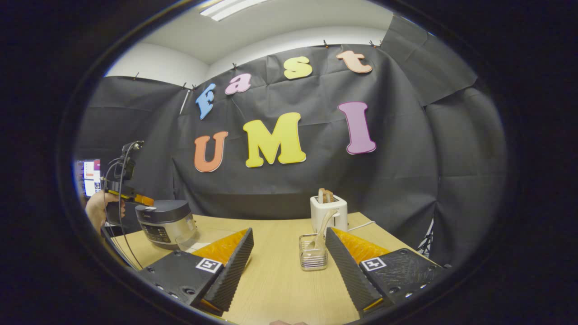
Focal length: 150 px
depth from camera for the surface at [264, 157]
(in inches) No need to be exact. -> Roughly 33 in
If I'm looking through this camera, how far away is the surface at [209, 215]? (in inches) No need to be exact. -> Roughly 39 in
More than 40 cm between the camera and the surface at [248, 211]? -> Yes
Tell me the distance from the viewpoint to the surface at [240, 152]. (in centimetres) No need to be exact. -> Roughly 89 cm
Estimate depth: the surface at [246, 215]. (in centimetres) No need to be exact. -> Roughly 89 cm
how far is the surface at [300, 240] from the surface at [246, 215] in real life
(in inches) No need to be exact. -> Roughly 24 in
